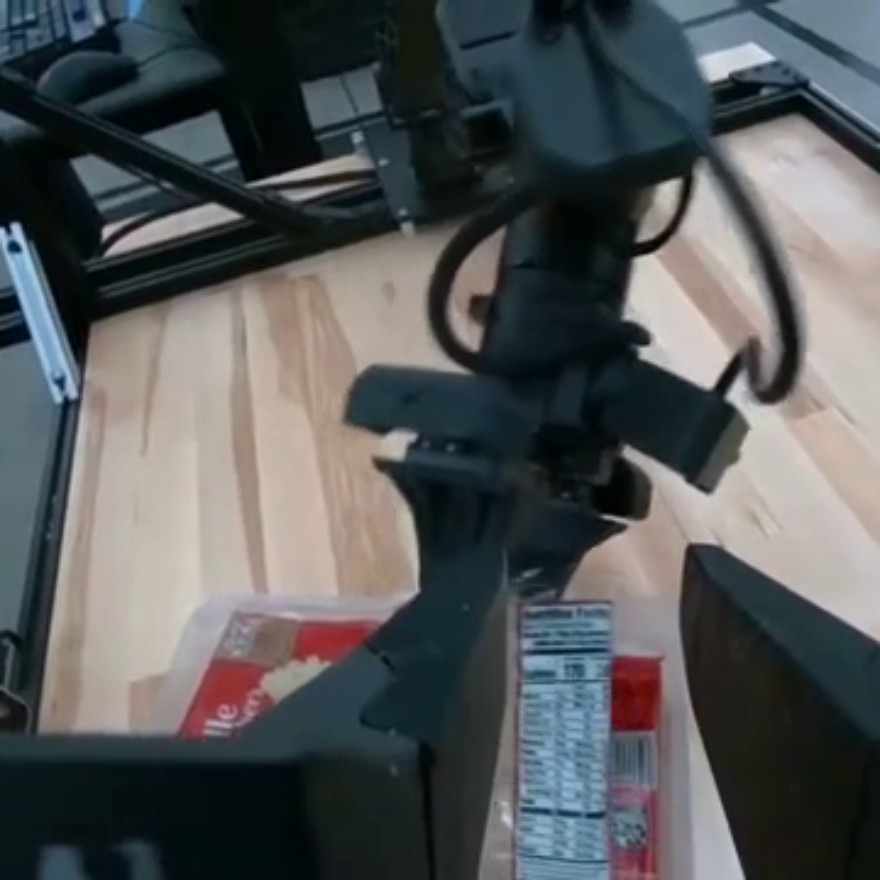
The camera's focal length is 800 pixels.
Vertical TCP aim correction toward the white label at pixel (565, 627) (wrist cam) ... Down
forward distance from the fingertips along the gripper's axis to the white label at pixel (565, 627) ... 212 mm
